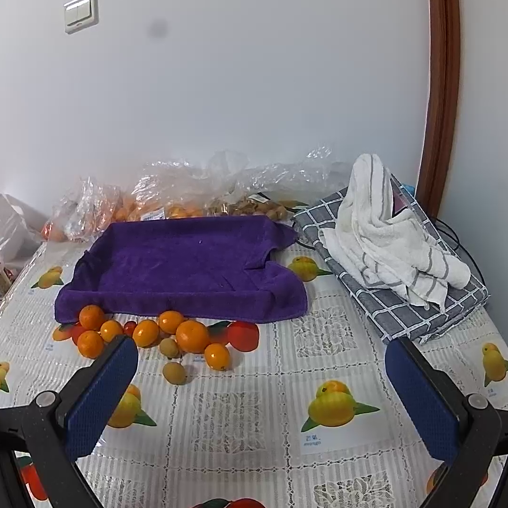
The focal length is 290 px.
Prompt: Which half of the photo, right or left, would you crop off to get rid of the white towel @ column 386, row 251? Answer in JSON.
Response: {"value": "right"}

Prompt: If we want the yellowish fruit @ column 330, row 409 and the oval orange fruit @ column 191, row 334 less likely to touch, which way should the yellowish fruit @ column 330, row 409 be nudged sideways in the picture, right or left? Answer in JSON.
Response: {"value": "right"}

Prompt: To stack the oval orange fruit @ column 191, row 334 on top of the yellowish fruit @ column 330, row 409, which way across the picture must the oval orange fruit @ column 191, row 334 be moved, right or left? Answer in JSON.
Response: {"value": "right"}

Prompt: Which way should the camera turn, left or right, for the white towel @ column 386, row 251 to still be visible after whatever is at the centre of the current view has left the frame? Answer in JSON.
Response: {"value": "right"}

